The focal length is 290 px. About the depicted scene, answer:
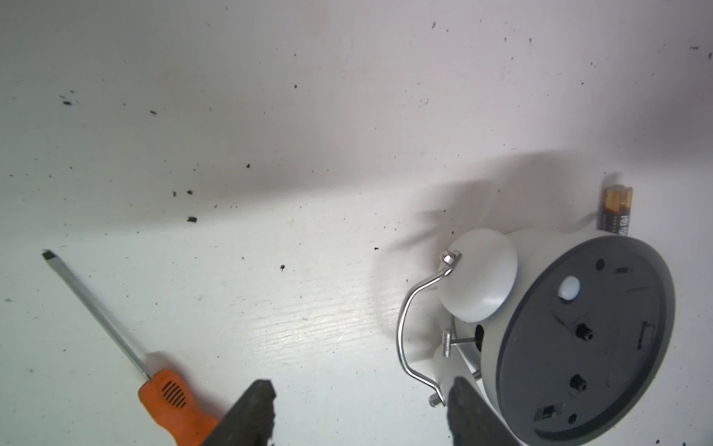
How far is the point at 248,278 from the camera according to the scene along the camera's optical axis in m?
0.16

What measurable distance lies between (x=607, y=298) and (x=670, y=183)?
0.14 meters

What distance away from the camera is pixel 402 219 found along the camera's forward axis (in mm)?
174

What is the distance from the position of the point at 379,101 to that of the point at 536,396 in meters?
0.17

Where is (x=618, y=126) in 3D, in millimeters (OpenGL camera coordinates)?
(176, 61, -194)

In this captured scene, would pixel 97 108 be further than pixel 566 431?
No

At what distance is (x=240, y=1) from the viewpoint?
137 mm

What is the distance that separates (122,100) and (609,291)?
0.807 feet

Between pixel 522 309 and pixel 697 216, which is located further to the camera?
pixel 697 216

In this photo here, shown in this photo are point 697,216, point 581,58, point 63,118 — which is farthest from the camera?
point 697,216

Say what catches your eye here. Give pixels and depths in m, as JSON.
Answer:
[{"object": "battery", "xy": [617, 210], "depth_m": 0.195}, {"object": "screwdriver", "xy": [165, 399], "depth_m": 0.150}]

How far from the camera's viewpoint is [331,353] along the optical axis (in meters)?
0.18

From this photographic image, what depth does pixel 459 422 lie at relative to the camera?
87 mm

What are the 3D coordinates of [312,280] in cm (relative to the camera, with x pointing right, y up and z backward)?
(-2.5, -3.0, -16.9)

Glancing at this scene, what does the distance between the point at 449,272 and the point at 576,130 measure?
12.9cm

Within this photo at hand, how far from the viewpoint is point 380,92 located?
15.7 cm

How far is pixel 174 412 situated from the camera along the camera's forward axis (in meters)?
0.15

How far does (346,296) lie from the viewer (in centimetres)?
17.6
